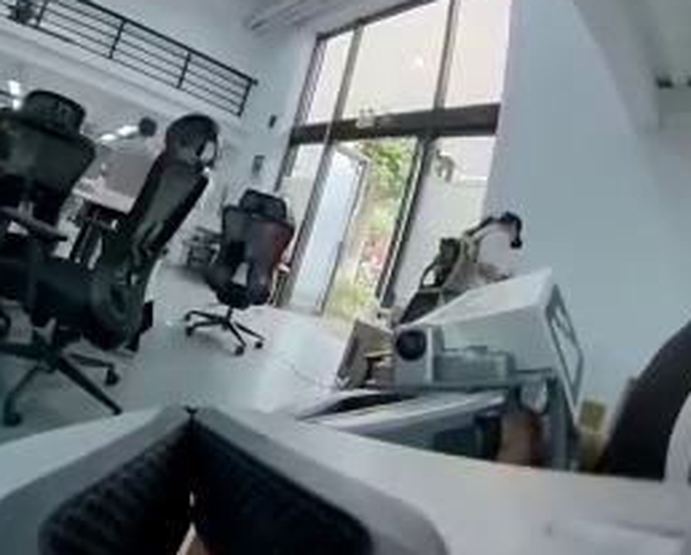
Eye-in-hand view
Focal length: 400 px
i need the depth for the spot at (x=536, y=60)
Write numbers in words.
eleven feet
What's the range from the camera to the spot at (x=338, y=12)? Write numbers in words.
nineteen feet
Depth reading at the spot at (x=370, y=36)? Write numbers in words.
eighteen feet
what is distance of the spot at (x=413, y=97) to the camera
Write numbers in words.
sixteen feet
Is it the spot at (x=491, y=261) or the spot at (x=440, y=116) that's closer to the camera?
the spot at (x=491, y=261)
Quick one: depth of the spot at (x=17, y=248)? Write numbers in words.
four feet
